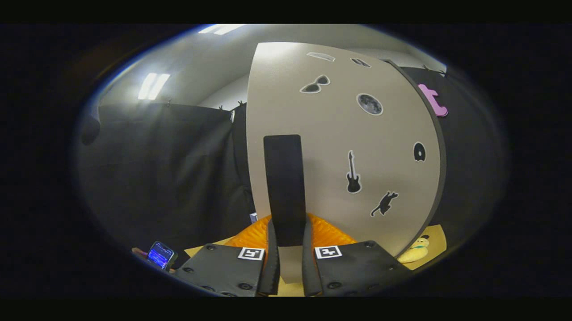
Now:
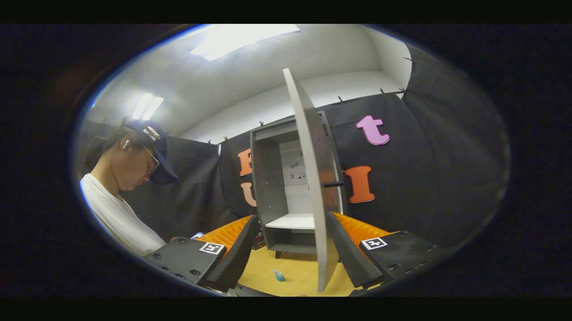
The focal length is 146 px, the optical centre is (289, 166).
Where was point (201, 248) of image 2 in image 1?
on the gripper
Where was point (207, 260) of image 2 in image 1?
on the gripper
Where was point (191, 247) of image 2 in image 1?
on the gripper
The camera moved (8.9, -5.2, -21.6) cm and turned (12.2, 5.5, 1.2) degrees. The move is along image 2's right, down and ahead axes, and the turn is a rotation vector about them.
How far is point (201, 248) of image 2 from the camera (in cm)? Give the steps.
In image 1: it moves with the camera, so can't triangulate
Depth by eye ≈ 6.9 cm
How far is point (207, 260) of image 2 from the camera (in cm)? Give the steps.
In image 1: it moves with the camera, so can't triangulate
Depth by eye ≈ 5.9 cm
